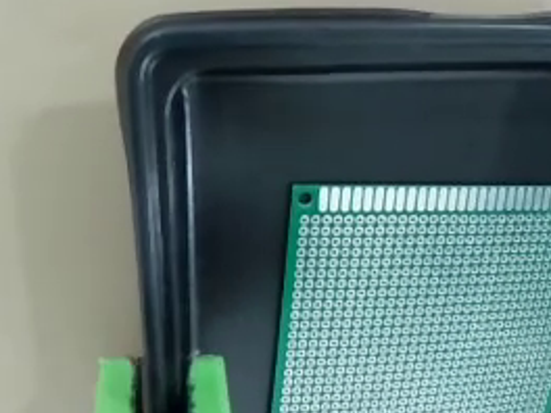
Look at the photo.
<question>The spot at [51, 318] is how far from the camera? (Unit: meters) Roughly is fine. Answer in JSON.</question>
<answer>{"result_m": 0.16}</answer>
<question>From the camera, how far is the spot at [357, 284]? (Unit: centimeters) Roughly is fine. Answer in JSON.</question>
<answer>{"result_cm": 17}</answer>
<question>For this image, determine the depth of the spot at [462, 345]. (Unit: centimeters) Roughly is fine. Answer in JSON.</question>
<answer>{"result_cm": 18}</answer>
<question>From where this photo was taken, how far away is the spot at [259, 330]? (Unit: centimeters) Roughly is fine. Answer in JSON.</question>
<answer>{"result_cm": 17}</answer>
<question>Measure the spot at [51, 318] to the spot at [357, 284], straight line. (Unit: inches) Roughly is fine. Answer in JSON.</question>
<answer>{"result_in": 3}</answer>
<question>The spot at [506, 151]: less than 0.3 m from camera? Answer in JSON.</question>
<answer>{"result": true}</answer>
